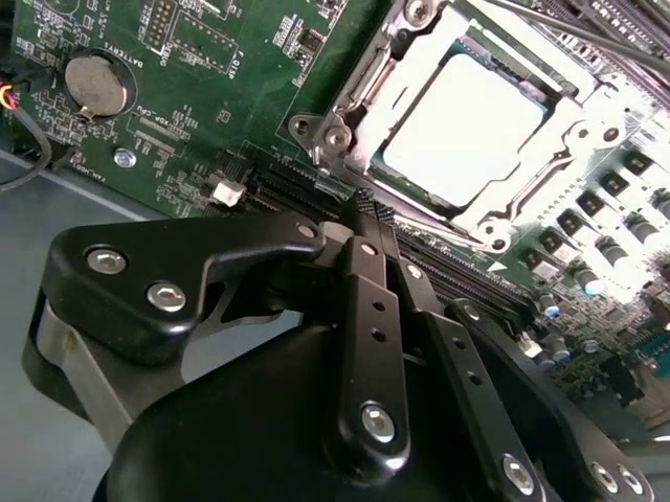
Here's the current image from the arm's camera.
The cpu at x=461, y=124 — depth? [cm]
=> 13.8 centimeters
Tell me how far into the scene point x=399, y=105 sits, measured from the camera. [cm]
=> 13.6 centimeters
How far back from the lens is point x=86, y=32? [cm]
=> 13.4 centimeters
From the camera, how far is point x=195, y=170? [cm]
=> 16.0 centimeters
For this image, determine the depth of point x=474, y=70. [cm]
=> 12.7 centimeters
between point x=515, y=235 and point x=305, y=83 which is further from camera
=> point x=515, y=235
Distance of point x=188, y=36 from the lens? [cm]
=> 13.3 centimeters
